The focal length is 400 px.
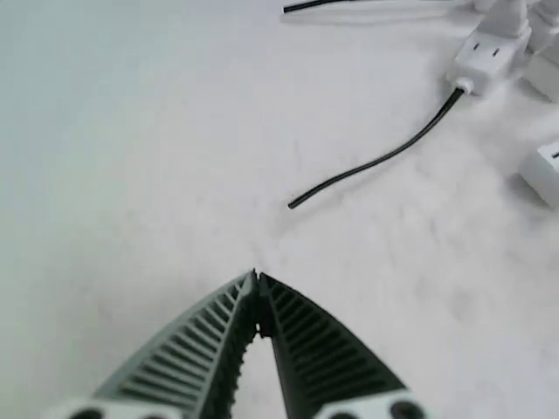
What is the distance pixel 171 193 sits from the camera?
211mm

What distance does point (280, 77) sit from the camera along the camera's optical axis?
0.230 m

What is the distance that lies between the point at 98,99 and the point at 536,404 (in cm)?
27.0

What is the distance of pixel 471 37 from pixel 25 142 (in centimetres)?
26.6

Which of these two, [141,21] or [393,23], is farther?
[141,21]

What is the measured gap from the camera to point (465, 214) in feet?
0.595

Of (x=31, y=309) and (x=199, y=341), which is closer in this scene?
(x=199, y=341)

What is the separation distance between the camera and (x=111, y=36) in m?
0.271

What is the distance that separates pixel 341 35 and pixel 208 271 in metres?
0.158

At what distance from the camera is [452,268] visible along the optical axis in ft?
0.566

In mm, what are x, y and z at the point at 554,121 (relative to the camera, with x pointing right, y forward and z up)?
(138, 194, 41)

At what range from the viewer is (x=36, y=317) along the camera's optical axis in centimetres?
19.3

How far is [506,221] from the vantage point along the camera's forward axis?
177 mm

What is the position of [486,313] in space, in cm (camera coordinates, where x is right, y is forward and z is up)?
(8.9, 16.3, -4.5)

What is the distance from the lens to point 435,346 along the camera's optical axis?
6.33 inches

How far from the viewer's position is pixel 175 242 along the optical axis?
0.199m

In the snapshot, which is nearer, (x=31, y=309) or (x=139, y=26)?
(x=31, y=309)

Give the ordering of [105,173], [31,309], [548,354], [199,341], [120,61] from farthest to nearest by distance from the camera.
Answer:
1. [120,61]
2. [105,173]
3. [31,309]
4. [548,354]
5. [199,341]

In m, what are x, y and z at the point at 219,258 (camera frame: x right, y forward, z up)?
(-0.024, 0.191, -0.026)

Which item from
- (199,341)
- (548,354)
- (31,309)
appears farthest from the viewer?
(31,309)

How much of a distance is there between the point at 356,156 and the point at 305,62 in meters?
0.070

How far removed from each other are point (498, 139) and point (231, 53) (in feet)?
0.514
